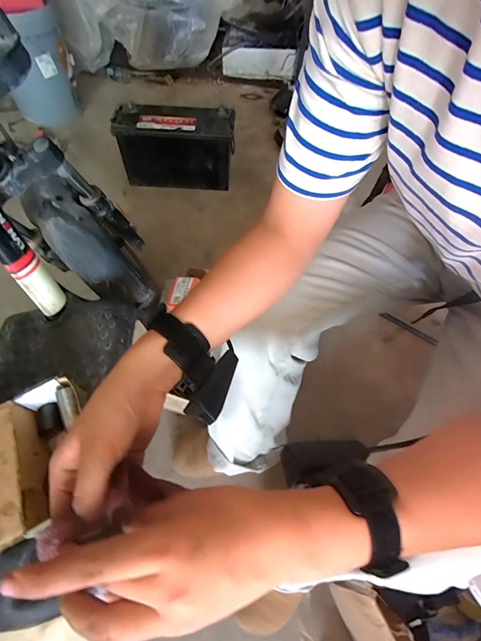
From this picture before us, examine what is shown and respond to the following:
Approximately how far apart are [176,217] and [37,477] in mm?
944

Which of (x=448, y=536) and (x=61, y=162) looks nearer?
(x=448, y=536)

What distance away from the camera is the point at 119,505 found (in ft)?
0.651

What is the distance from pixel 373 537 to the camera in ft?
0.655

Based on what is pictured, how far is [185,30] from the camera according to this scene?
4.696 feet

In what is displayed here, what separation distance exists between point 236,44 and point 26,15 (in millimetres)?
1019

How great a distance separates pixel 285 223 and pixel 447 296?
0.301 m

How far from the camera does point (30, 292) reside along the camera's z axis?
50.6 centimetres

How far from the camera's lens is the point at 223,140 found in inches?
40.47

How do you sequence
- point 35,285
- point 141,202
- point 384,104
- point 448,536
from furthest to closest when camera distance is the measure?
point 141,202 → point 35,285 → point 384,104 → point 448,536

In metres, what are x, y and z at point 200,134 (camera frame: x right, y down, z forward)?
(-0.128, -0.600, 1.037)

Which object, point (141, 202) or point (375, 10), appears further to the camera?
point (141, 202)

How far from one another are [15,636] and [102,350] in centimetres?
33.3

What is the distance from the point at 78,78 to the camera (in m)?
1.439

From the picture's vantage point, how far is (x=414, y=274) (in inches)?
17.30

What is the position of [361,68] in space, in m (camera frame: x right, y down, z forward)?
(0.081, -0.170, 0.216)

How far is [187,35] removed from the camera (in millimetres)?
1448

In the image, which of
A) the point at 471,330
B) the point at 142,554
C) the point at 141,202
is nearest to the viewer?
the point at 142,554

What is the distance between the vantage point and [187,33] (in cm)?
144.2

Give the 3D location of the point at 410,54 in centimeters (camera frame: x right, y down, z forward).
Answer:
(10.1, -15.8, 19.1)

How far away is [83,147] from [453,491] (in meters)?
1.641

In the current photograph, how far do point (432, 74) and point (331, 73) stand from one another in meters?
0.065

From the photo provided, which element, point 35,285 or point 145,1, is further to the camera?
point 145,1
